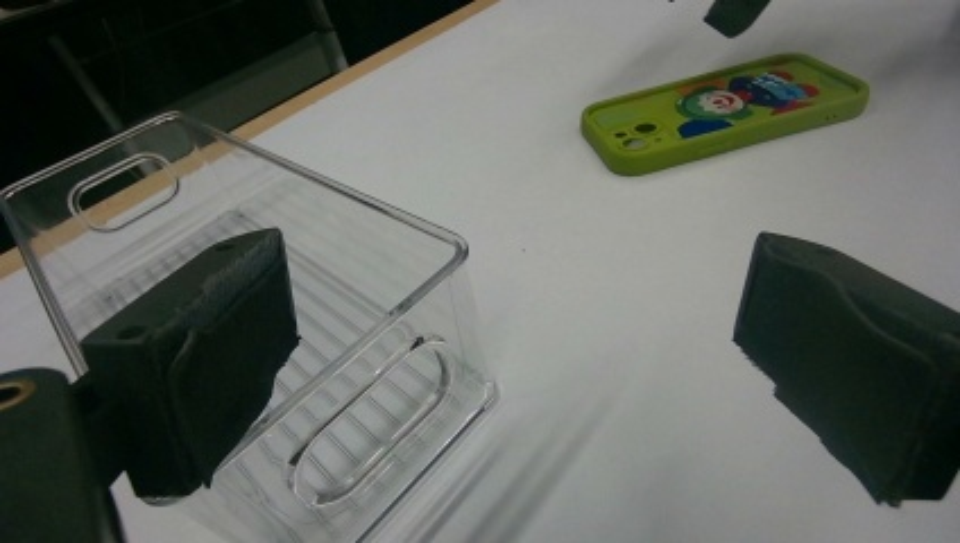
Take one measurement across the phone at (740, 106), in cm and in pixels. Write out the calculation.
Real span ≈ 15.9 cm
Endpoints: (592, 145), (853, 77)
Span in the image = √((853 − 592)² + (145 − 77)²) = 270 px
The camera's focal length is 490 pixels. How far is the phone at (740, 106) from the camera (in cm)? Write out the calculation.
Distance from the camera = focal length × real span / span in the image = 490 × 15.9 / 270 = 28.9 cm
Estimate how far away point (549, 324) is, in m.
0.212
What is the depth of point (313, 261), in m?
0.277
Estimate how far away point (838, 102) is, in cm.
27.2
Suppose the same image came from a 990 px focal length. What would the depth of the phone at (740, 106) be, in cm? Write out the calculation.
Distance from the camera = focal length × real span / span in the image = 990 × 15.9 / 270 = 58.3 cm
